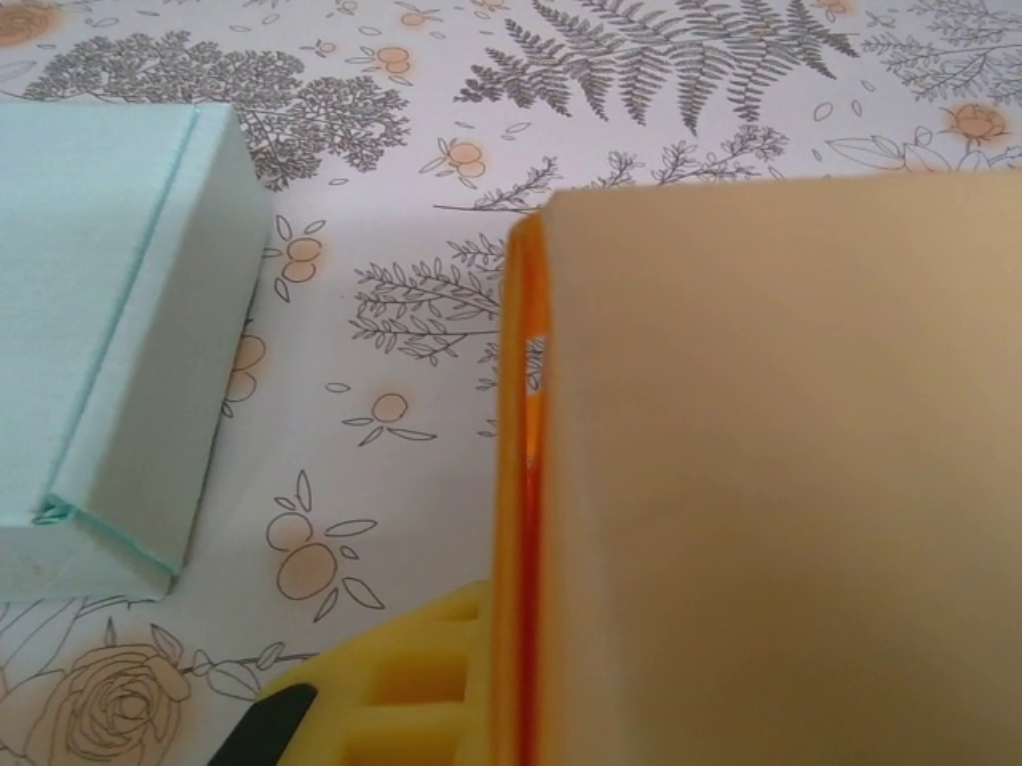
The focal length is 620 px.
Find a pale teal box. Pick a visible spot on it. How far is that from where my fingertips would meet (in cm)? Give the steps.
Where the fingertips would meet: pixel (528, 611), depth ≈ 9.4 cm
Pale teal box: pixel (136, 206), depth ≈ 12.8 cm
Forward = object depth - fingertip depth = 12.8 - 9.4 = 3.4 cm
Right of the fingertips ≈ -8.1 cm
Down from the fingertips ≈ -7.1 cm
Distance = √(forward² + right² + down²) = √(3.4² + (-8.1)² + (-7.1)²) = 11.3 cm
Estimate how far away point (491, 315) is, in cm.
17.0
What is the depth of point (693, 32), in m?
0.242
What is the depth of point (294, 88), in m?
0.215
